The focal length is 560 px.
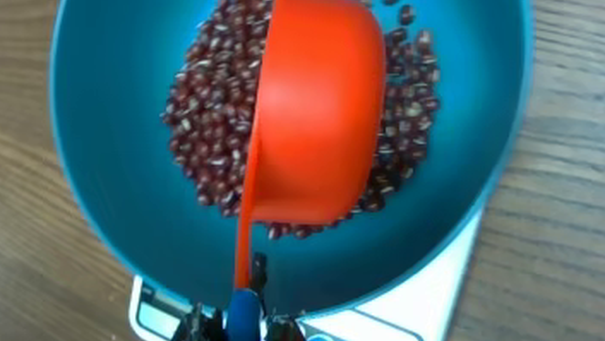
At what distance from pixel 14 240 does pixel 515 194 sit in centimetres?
29.3

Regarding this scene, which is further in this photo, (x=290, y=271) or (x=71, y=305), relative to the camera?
(x=71, y=305)

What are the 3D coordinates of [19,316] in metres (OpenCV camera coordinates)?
(-0.178, 0.092, 0.341)

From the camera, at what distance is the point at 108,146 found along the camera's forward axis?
22.0 centimetres

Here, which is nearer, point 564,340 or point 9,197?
point 564,340

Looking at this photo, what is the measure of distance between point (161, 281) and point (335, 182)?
0.257 ft

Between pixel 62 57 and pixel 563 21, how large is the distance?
206 millimetres

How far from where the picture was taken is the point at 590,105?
0.237m

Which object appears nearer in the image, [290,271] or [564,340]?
[290,271]

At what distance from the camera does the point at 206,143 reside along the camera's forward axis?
0.234 metres

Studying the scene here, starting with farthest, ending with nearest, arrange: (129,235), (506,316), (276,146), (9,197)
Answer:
(9,197), (506,316), (129,235), (276,146)

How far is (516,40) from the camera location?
0.156 meters

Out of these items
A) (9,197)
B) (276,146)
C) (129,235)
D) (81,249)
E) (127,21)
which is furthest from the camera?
(9,197)

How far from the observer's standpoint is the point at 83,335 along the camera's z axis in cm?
32.3

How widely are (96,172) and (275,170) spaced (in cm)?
9.8

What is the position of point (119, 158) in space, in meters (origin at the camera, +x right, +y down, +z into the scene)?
(-0.075, -0.005, 0.222)

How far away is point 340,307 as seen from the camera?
16.6cm

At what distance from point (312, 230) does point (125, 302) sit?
5.59 inches

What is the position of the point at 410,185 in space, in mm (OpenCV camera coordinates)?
(41, 6, 217)

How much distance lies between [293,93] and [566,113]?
15.0cm

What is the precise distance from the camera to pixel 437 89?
21.4 centimetres

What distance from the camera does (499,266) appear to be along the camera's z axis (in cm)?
24.8

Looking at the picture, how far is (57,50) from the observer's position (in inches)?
7.95
